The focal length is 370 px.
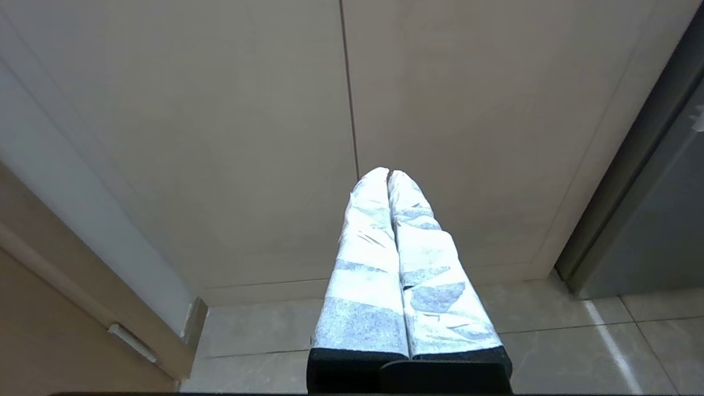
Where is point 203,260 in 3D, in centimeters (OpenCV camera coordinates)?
(-34.2, 14.6, 84.4)

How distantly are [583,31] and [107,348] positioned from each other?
0.911 meters

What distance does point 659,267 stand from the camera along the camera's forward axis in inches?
33.90

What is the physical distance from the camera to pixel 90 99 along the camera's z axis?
1.780ft

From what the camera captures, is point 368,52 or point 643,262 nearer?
point 368,52

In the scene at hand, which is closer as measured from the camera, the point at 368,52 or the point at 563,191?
the point at 368,52

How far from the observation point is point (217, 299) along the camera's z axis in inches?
38.17

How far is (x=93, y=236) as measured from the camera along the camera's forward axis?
0.604 meters

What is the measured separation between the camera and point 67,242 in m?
0.545

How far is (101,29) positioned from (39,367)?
460 mm

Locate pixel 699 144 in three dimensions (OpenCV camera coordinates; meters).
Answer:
(0.569, -0.088, 0.594)

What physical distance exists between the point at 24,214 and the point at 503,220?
2.776ft

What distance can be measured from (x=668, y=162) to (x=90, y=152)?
0.980m

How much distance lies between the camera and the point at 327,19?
499 millimetres

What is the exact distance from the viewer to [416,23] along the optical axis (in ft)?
1.679

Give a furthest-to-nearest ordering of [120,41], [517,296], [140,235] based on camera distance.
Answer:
[517,296] → [140,235] → [120,41]

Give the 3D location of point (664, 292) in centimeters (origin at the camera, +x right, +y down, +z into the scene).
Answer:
(83.1, 25.1, 95.8)

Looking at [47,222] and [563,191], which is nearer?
[47,222]

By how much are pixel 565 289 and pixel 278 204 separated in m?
0.802

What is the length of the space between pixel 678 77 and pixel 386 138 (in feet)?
1.573

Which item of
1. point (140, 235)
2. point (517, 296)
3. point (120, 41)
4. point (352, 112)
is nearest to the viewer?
point (120, 41)

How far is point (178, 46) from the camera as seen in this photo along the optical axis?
1.660 ft

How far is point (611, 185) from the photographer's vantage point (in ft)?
2.484
